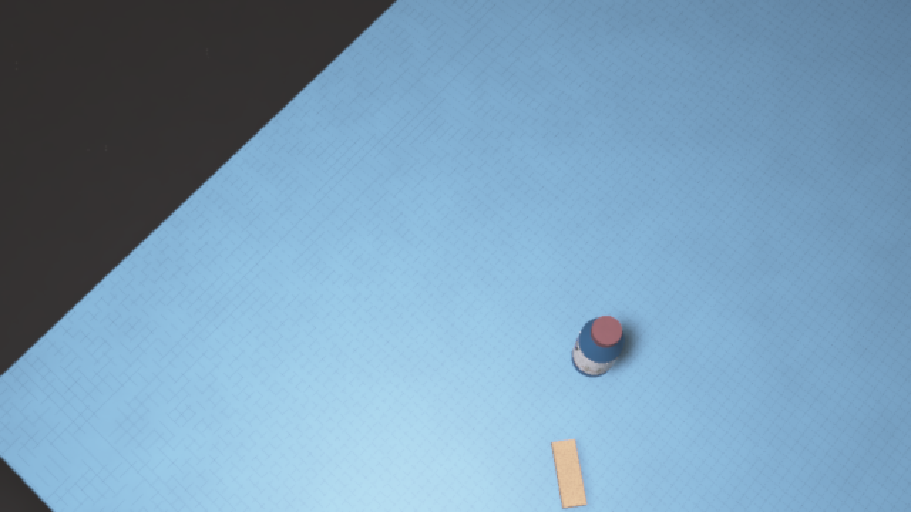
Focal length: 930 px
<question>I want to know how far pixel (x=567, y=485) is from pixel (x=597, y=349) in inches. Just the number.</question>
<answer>6.0</answer>
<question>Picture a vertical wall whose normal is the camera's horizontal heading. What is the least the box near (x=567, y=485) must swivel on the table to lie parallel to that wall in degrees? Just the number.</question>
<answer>82</answer>
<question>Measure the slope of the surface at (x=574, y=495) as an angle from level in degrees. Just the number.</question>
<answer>0</answer>
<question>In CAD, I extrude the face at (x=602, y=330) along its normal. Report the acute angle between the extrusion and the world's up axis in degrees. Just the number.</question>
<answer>1</answer>
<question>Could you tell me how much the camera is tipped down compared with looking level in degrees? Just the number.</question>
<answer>70</answer>
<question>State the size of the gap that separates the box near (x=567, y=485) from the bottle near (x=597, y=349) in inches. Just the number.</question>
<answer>2.8</answer>
